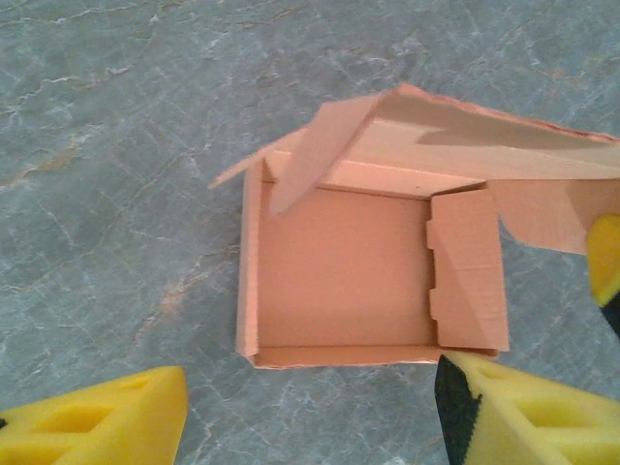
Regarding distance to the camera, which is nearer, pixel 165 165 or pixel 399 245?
pixel 165 165

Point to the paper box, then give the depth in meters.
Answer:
(339, 282), 0.237 meters

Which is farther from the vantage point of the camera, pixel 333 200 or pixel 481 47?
pixel 481 47

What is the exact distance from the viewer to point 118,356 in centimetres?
20.1

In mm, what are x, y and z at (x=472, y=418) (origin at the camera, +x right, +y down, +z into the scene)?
(32, 36, 73)

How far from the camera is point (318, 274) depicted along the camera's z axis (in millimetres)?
234

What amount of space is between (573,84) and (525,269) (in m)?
0.18

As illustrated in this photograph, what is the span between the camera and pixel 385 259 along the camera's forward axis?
0.813ft

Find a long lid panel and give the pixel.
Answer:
[485,130]

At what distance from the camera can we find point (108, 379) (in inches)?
7.80

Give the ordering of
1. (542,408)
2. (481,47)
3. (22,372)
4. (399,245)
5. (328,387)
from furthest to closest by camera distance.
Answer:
1. (481,47)
2. (399,245)
3. (328,387)
4. (22,372)
5. (542,408)

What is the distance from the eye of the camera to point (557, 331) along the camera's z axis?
28.2 cm

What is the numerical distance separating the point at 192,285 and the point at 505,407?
0.18 meters

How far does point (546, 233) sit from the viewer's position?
0.641 feet

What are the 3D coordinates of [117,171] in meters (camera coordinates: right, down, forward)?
(-0.108, -0.035, 0.218)

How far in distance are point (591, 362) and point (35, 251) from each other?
1.243ft

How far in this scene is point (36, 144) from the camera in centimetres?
20.9

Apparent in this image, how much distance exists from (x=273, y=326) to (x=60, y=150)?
15.6 centimetres

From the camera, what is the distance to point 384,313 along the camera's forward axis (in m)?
0.24
